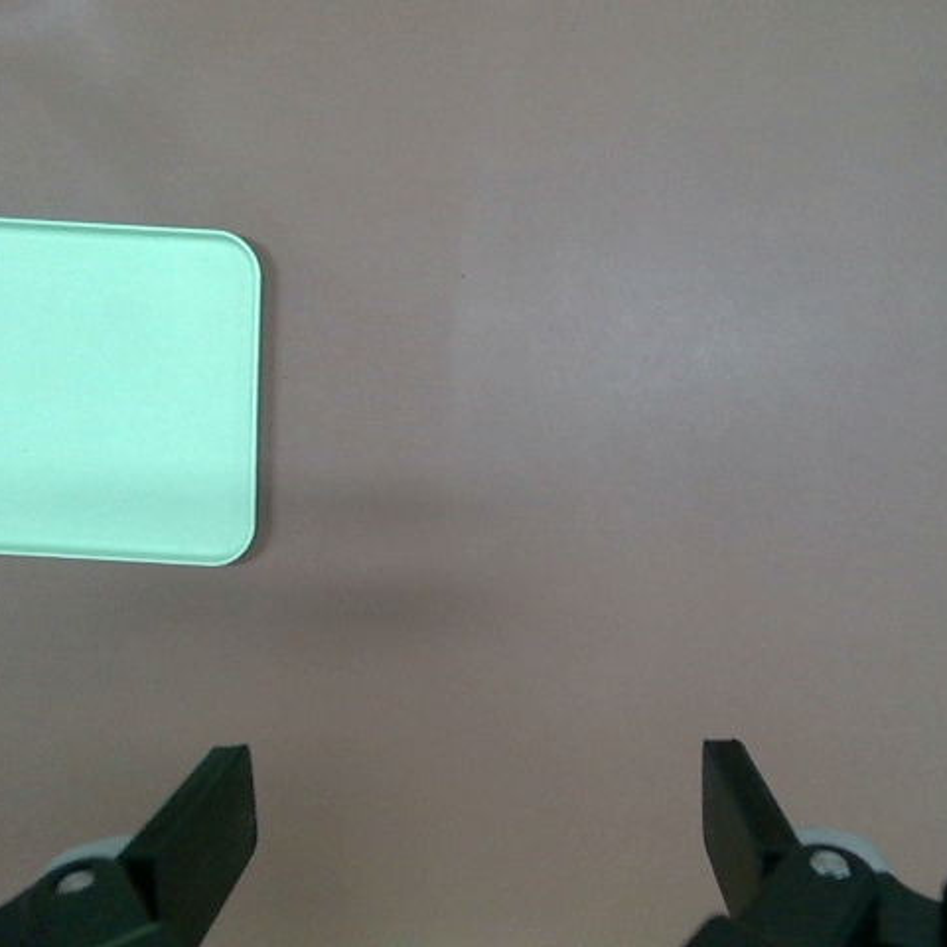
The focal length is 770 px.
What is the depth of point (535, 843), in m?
0.647
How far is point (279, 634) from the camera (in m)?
0.631
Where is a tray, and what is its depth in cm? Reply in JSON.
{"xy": [75, 360], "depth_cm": 60.6}
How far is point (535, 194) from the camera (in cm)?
59.8
